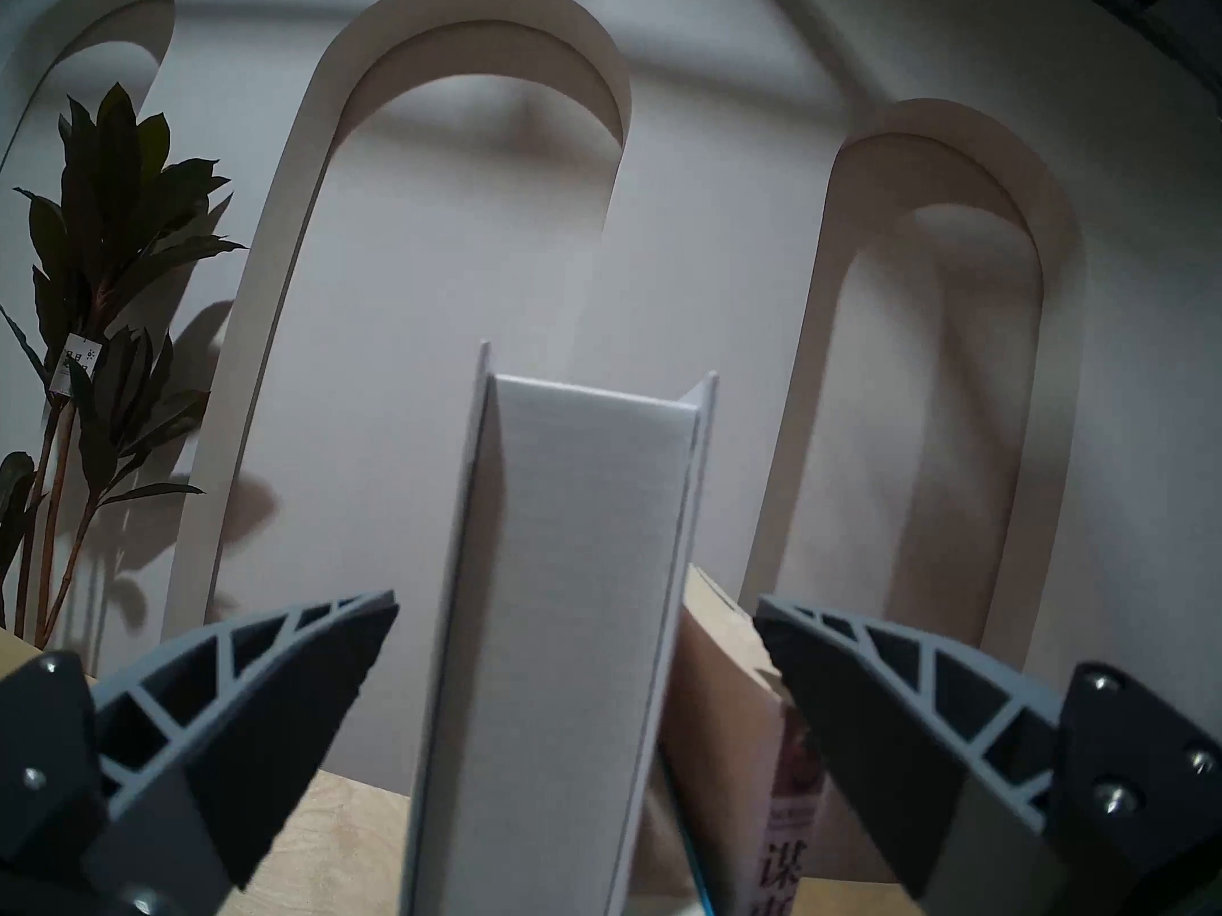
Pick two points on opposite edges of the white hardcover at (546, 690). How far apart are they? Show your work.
Actual size ~ 4.0 cm
Endpoints: (432, 672), (661, 709)
Size in the image = sqrt((661 - 432)**2 + (709 - 672)**2) = 232 px
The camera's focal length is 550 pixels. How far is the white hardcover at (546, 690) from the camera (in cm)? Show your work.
Depth = focal length * actual size / size in the image = 550 * 4.0 / 232 = 9.5 cm
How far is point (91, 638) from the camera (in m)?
1.198
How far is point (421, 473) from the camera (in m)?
1.404
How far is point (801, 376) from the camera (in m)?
1.432
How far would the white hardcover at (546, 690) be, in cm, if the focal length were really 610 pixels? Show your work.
Depth = focal length * actual size / size in the image = 610 * 4.0 / 232 = 10.5 cm
